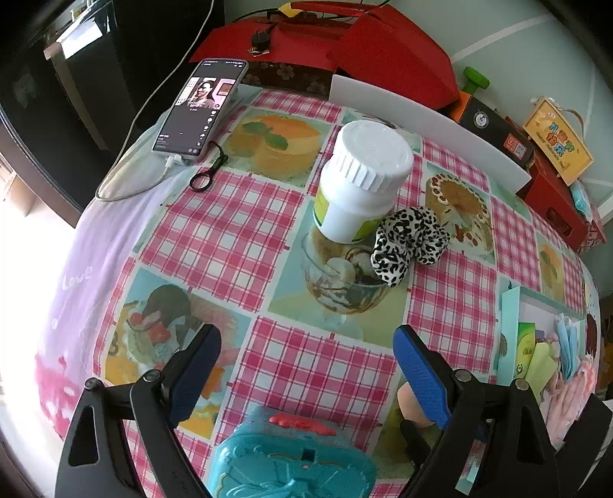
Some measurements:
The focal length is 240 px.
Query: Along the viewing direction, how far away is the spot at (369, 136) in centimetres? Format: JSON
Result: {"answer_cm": 12.5}
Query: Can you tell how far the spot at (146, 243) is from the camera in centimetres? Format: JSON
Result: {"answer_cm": 18.2}
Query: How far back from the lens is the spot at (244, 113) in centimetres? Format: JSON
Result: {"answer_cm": 25.8}
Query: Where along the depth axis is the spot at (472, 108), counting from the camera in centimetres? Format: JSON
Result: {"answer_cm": 23.3}
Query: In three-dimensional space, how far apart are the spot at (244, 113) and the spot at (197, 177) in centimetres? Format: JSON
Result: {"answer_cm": 11.9}
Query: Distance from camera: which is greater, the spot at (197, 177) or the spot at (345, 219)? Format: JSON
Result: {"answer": "spot at (197, 177)"}
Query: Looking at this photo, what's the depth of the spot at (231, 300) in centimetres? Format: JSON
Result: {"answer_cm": 18.2}
